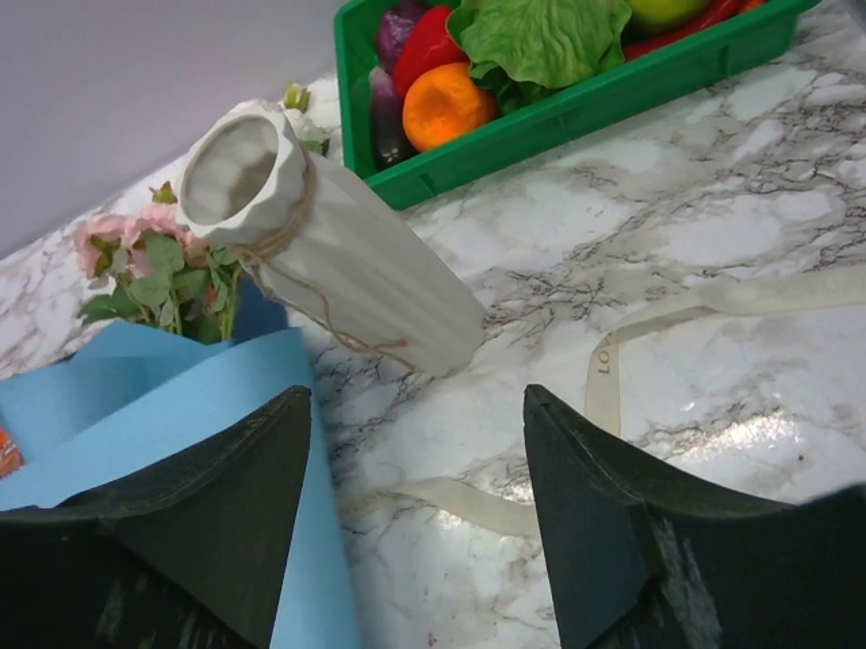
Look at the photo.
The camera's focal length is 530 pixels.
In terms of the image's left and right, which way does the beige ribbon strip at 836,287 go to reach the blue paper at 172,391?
left
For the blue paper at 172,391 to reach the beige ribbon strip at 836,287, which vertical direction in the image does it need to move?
up
